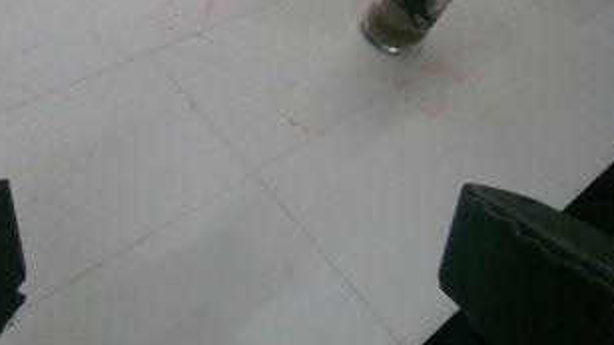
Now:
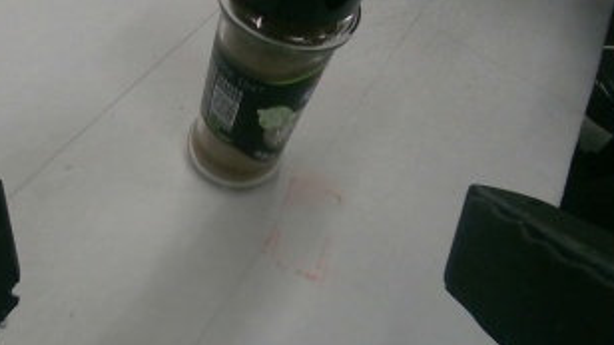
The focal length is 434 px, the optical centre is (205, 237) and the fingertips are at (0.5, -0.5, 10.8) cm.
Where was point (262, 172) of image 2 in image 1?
[412, 40]
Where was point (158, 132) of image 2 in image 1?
[344, 6]
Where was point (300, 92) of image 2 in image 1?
out of view
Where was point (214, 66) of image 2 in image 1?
out of view
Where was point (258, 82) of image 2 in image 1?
out of view
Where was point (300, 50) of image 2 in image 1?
out of view
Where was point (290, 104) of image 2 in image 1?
out of view
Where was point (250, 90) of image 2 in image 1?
out of view
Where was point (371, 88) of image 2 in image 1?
[505, 24]
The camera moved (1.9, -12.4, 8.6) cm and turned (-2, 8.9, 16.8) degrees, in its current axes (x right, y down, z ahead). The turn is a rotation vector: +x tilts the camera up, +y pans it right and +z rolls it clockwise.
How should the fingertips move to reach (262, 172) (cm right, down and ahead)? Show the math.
In image 1: (412, 40)
Lens distortion: small
With the camera's turn undone = (412, 40) rotated by (2, -8.9, -16.8) degrees = (274, -9)
Parallax in y = -9 - 172 = -181 px
Pixels from centre = -9 - 237 = -246 px
Depth = (focal length × move down - pixels from centre × move ahead) / parallax = (434 × (-12.4) - (-246) × 8.6) / (-181) = (-5381.6 - (-2115.6)) / (-181) = -3266 / (-181) = 18.0 cm
Right of the camera = (x - centre x) × depth / focal length = (262 - 205) × 18.0 / 434 = 2.4 cm
Down from the camera = (y - centre y) × depth / focal length = (172 - 237) × 18.0 / 434 = -2.7 cm
From the fingertips = (right, down, depth) - fingertips = (2.4, -2.7, 18.0) - (0.5, -0.5, 10.8) = (1.9, -2.2, 7.2) cm
Would the fingertips close on that exact spot? no
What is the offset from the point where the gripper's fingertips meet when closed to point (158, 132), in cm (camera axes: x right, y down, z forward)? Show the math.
In image 1: (344, 6)
Lens distortion: small
With the camera's turn undone = (344, 6) rotated by (2, -8.9, -16.8) degrees = (202, -28)
Parallax in y = -28 - 132 = -160 px
Pixels from centre = -28 - 237 = -265 px
Depth = (focal length × move down - pixels from centre × move ahead) / parallax = (434 × (-12.4) - (-265) × 8.6) / (-160) = (-5381.6 - (-2279)) / (-160) = -3102.6 / (-160) = 19.4 cm
Right of the camera = (x - centre x) × depth / focal length = (158 - 205) × 19.4 / 434 = -2.1 cm
Down from the camera = (y - centre y) × depth / focal length = (132 - 237) × 19.4 / 434 = -4.7 cm
From the fingertips = (right, down, depth) - fingertips = (-2.1, -4.7, 19.4) - (0.5, -0.5, 10.8) = (-2.6, -4.2, 8.6) cm
Would the fingertips close on that exact spot? no
